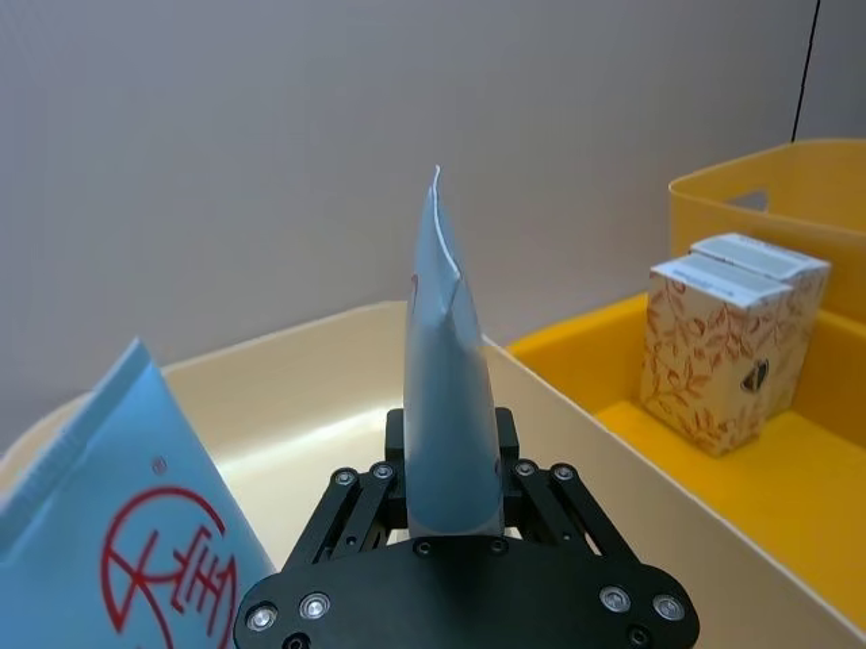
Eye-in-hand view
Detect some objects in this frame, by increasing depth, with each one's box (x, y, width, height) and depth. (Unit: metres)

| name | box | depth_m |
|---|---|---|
| floral patterned box | [691, 234, 140, 181] | 0.275 |
| yellow plastic bin | [510, 295, 356, 335] | 0.277 |
| floral patterned box | [640, 254, 152, 202] | 0.279 |
| beige plastic bin | [0, 303, 865, 346] | 0.348 |
| yellow plastic bin | [670, 141, 196, 182] | 0.459 |

